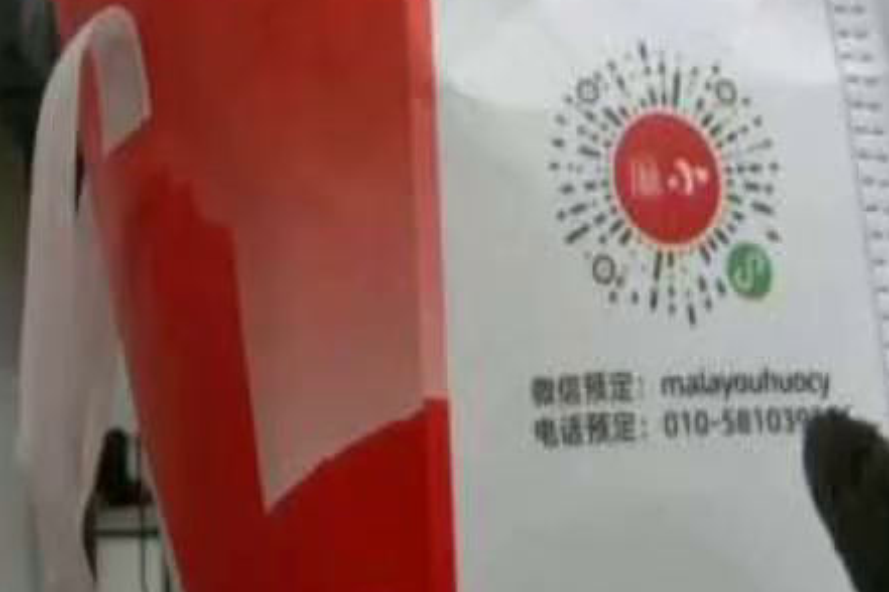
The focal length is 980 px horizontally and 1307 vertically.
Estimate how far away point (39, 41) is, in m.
0.822
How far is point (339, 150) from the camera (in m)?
0.214
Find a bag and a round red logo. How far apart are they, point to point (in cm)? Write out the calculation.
Bag: pixel (486, 218), depth ≈ 20.1 cm
Round red logo: pixel (668, 188), depth ≈ 20.1 cm
Gap across the image ≈ 3.8 cm
Depth gap = 20.1 − 20.1 = 0.0 cm
Distance = √(gap across the image² + depth gap²) = √(3.8² + 0.0²) = 3.8 cm
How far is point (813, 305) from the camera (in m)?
0.198
